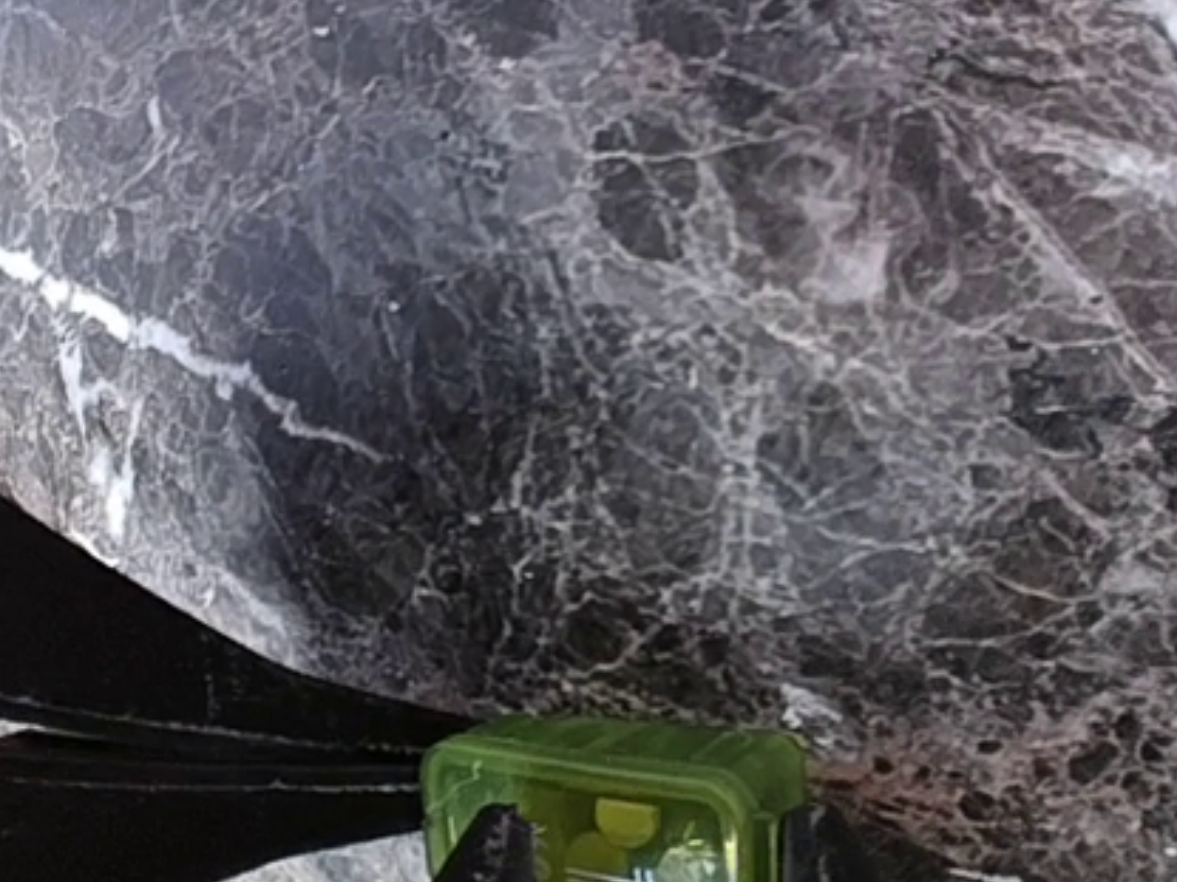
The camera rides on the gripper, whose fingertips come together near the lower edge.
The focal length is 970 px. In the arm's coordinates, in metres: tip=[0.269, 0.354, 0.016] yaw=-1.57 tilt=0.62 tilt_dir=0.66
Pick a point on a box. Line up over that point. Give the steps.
Box: pixel (619, 855)
Where the gripper would land: (660, 843)
Error right in the image ≈ -0.001 m
Error up in the image ≈ 0.003 m
Image right, in the arm's axes = (cos(yaw), sin(yaw)) = (cos(-1.57), sin(-1.57)) = (0.001, -1.000)
Image up, in the arm's axes = (-sin(yaw), cos(yaw)) = (1.000, 0.001)
Move = error right × image right + error up × image up = -0.001 × (0.001, -1.000) + 0.003 × (1.000, 0.001) = (0.003, 0.001) m
Target = tip + move = (0.269, 0.354) + (0.003, 0.001) = (0.272, 0.355) m
Length of the move = √(0.003² + 0.001²) = 0.003 m
Lined up before the move (within 0.02 m)? 0.003 < 0.02, so yes
